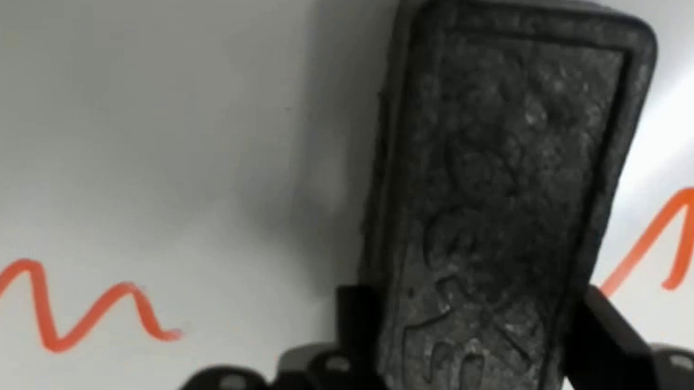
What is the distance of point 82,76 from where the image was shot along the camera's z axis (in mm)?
166

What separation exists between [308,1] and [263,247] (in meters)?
0.063

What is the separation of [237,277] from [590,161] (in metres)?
0.094

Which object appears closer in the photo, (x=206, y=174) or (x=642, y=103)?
(x=642, y=103)

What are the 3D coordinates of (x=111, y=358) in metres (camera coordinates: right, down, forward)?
(-0.066, 0.046, 0.189)

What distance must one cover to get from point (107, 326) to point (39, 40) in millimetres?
76

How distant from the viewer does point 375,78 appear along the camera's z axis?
17.0cm

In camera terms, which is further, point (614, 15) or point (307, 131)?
point (307, 131)

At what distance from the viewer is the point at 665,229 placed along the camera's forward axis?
18.6cm

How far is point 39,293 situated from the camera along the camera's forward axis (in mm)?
182

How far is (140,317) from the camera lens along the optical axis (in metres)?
0.186

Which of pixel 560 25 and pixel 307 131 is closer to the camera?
pixel 560 25

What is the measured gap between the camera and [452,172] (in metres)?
0.141

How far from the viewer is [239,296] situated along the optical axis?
18.6cm

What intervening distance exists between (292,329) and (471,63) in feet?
0.301

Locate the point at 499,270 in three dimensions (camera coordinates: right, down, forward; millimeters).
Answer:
(33, 16, 147)

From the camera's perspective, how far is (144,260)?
18.1 centimetres

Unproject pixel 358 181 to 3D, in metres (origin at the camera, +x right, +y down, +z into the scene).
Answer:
(0.003, -0.003, 0.178)

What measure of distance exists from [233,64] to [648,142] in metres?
0.106

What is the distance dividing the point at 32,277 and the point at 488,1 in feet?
0.439

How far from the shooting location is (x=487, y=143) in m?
0.140
